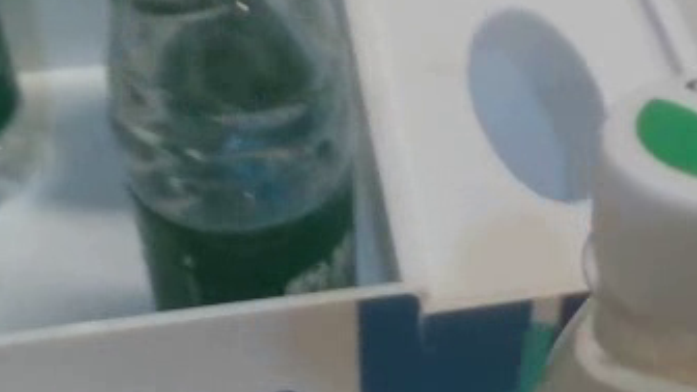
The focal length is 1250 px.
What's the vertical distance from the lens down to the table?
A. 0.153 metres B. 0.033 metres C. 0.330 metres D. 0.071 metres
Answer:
C
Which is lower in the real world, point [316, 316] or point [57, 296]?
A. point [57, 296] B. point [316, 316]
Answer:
A
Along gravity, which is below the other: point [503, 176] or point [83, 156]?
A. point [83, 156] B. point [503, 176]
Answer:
A
